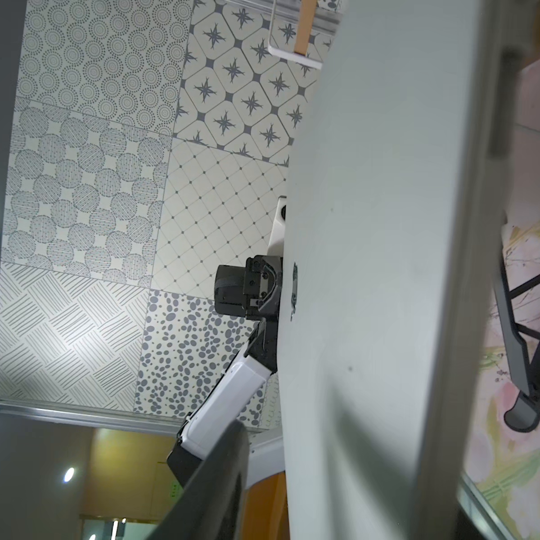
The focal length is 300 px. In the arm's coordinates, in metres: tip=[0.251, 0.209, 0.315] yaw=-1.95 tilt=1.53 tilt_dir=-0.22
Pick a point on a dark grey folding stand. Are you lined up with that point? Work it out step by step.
Dark grey folding stand: pixel (533, 375)
Where the gripper would land if it went straight down: right of the picture
Gap right in the picture ≈ -0.123 m
Gap up in the picture ≈ 0.164 m
Picture right, in the arm's axes = (cos(yaw), sin(yaw)) = (cos(-1.95), sin(-1.95)) = (-0.370, -0.929)
Picture up, in the arm's axes = (-sin(yaw), cos(yaw)) = (0.929, -0.370)
Move = gap right × picture right + gap up × picture up = -0.123 × (-0.370, -0.929) + 0.164 × (0.929, -0.370) = (0.198, 0.054) m
Target = tip + move = (0.251, 0.209) + (0.198, 0.054) = (0.449, 0.263) m
Length of the move = √(0.198² + 0.054²) = 0.205 m
Lined up (within 0.02 m)? 0.205 ≥ 0.02, so no
